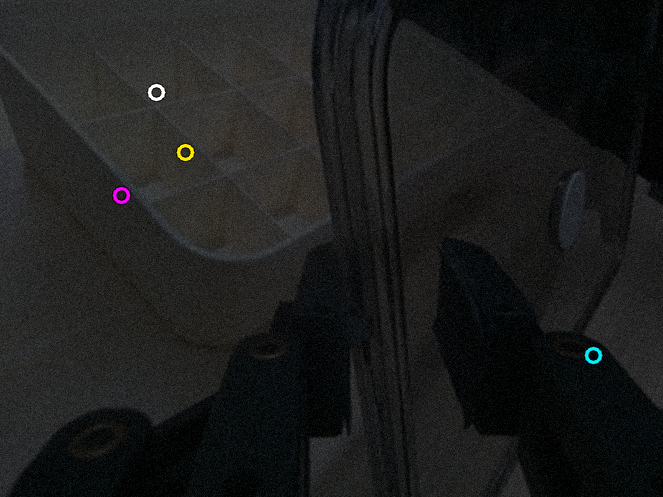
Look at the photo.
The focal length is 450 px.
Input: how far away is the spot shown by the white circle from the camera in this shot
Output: 12.4 inches.
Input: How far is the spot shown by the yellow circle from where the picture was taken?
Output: 9.8 inches.
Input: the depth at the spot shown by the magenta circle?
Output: 7.0 inches.
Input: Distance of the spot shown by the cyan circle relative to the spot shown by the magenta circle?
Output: 6.7 inches.
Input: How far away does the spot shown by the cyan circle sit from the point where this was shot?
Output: 2.6 inches.
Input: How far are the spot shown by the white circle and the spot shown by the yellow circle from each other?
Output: 3.8 inches.
